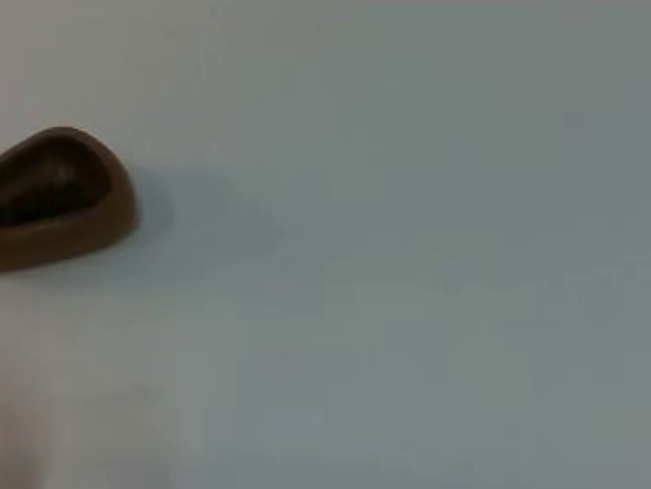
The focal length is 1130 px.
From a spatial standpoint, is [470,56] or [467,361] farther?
[470,56]

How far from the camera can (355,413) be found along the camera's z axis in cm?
47.5

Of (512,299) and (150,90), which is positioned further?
(150,90)

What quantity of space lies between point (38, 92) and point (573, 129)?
29.4 centimetres

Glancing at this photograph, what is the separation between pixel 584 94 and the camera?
61.8 centimetres

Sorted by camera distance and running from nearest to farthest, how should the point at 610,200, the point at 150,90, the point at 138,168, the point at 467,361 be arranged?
the point at 467,361 < the point at 610,200 < the point at 138,168 < the point at 150,90

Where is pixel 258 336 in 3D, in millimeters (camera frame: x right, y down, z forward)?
(-30, 42, 511)

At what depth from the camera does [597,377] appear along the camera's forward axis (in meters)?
0.48

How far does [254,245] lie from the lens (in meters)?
0.55

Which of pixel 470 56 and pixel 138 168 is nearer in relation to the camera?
pixel 138 168

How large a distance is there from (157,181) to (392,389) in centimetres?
18.3

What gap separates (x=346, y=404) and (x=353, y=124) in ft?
0.62

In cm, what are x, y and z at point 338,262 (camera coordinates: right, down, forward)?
(0.6, 0.8, 54.1)

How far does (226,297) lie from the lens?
1.737 feet

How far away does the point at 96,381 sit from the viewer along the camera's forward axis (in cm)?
49.9

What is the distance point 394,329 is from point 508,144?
140 mm

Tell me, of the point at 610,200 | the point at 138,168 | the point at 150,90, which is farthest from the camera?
the point at 150,90

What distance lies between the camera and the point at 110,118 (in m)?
0.63

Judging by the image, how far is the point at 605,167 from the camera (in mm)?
576

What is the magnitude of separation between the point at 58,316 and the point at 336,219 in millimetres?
140

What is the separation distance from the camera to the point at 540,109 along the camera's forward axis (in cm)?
61.2

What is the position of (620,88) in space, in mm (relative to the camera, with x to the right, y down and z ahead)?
(159, -84, 620)

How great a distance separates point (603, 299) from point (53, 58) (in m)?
0.35
